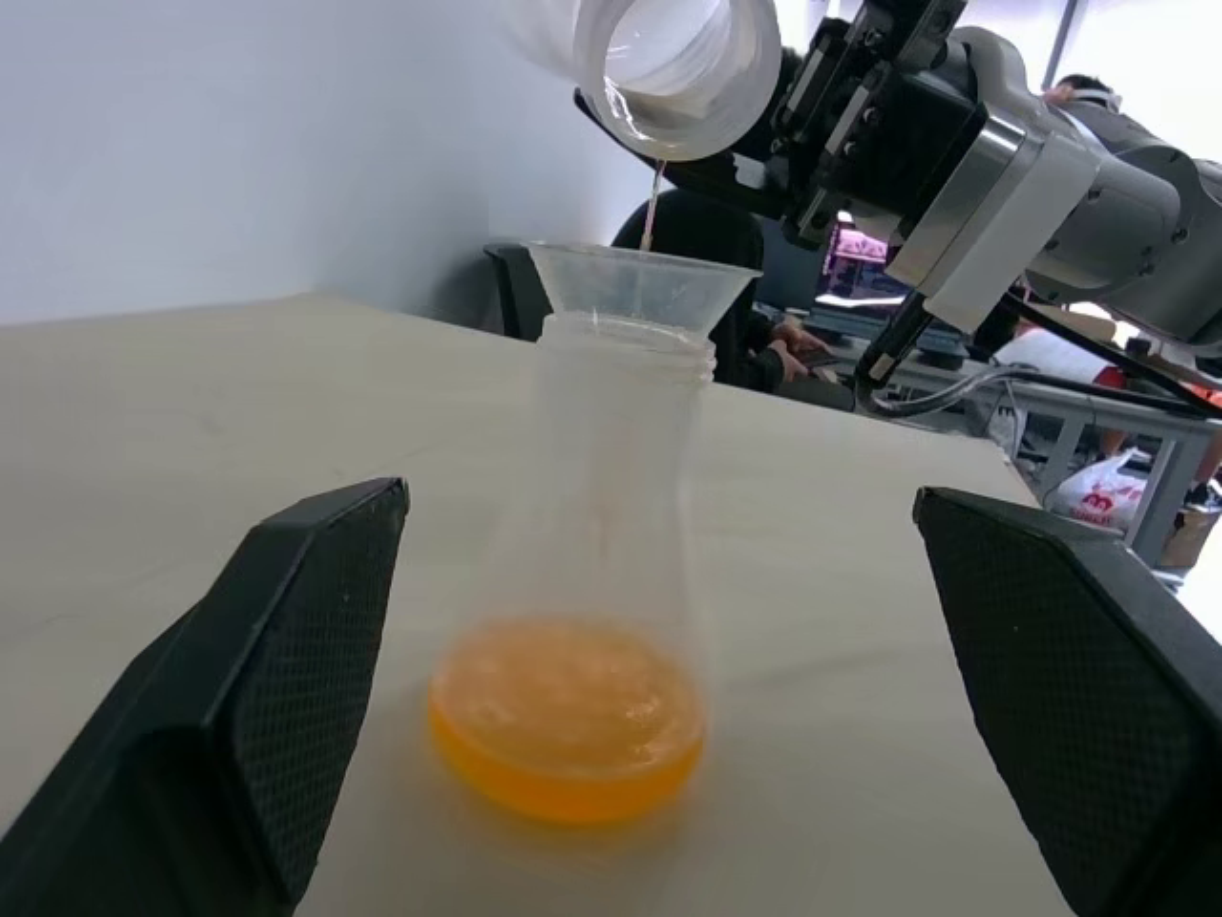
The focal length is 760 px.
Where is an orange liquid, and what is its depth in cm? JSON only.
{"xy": [562, 717], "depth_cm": 22.6}
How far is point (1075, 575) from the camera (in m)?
0.07
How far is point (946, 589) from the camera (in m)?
0.10
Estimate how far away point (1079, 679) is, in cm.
6.7
